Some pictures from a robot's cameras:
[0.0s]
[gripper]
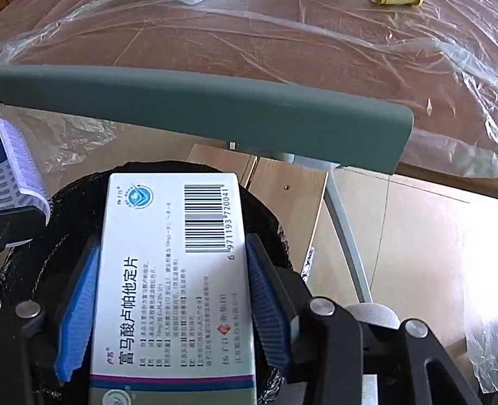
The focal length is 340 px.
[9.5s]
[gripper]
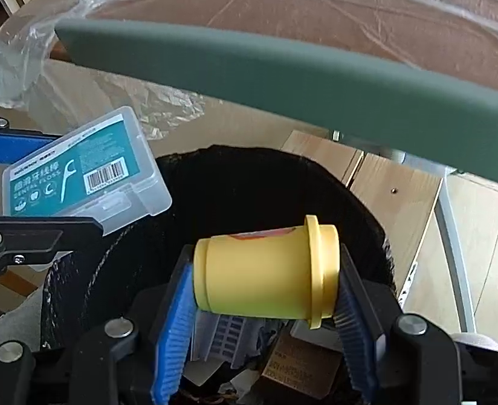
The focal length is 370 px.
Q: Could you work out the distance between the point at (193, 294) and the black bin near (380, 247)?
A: 13.6 centimetres
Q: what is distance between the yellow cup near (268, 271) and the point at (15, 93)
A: 29.9 centimetres
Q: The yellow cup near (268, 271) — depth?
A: 10.7 centimetres
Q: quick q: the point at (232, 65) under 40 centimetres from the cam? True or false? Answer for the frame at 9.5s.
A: True
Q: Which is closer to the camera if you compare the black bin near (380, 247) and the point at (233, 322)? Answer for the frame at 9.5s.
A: The black bin near (380, 247)
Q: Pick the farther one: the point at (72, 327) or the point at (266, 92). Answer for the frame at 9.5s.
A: The point at (72, 327)
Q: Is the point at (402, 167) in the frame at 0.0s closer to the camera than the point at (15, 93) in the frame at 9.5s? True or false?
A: True
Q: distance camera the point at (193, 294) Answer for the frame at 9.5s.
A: 11.0 centimetres
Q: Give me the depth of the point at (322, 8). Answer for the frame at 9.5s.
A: 18.6 centimetres
